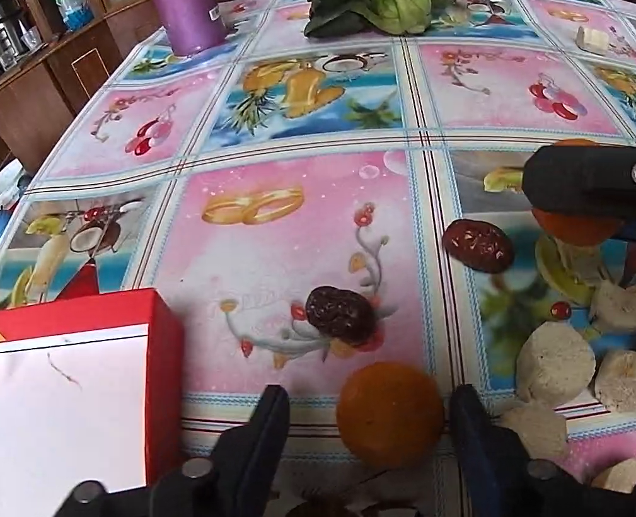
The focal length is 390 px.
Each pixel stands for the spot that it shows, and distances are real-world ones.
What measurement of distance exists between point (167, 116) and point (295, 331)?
0.724 ft

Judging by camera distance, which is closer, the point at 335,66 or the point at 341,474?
the point at 341,474

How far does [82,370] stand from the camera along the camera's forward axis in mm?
148

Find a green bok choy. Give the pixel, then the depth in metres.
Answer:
(378, 2), 0.272 metres

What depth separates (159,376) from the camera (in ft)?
0.40

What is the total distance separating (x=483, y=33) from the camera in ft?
0.95

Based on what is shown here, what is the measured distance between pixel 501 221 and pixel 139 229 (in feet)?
0.61

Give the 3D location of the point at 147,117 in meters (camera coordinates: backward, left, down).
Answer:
(-0.285, 0.142, -0.118)

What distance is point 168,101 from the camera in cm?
29.3

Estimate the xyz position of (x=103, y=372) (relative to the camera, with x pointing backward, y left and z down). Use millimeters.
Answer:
(-146, 96, 46)

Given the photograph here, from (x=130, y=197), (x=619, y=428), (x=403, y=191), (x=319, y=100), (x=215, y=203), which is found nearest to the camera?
(x=619, y=428)

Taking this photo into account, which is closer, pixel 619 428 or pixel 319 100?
pixel 619 428

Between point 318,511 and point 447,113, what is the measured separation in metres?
0.22

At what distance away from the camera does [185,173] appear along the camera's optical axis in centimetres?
22.2

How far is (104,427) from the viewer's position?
13.1 centimetres

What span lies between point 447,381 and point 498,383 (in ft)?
0.06

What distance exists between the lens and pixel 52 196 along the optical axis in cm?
23.8

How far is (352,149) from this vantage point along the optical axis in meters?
0.20
